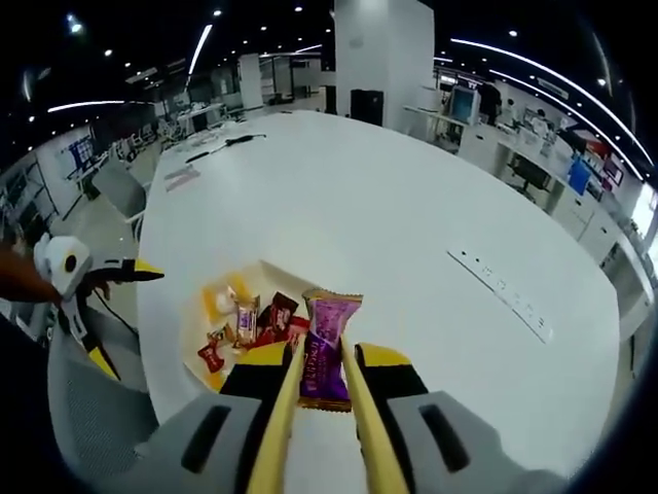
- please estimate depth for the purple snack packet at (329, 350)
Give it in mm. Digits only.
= 110
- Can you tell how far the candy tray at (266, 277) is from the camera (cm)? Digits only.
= 33.1
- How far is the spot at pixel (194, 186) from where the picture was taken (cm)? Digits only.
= 60.8
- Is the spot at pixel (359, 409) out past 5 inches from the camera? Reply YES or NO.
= NO
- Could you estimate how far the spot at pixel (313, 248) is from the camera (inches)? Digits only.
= 15.5
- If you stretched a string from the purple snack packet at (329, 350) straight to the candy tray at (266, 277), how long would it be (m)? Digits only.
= 0.240
